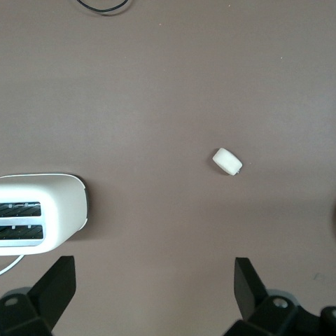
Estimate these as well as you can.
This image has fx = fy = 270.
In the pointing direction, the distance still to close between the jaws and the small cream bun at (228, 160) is 42.0 centimeters.
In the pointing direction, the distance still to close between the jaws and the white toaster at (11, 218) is 30.5 centimeters.
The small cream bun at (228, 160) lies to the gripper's right.
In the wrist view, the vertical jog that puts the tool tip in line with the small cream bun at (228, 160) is 4.8 centimeters up.
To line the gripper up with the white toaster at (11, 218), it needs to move 27.1 centimeters to the left.
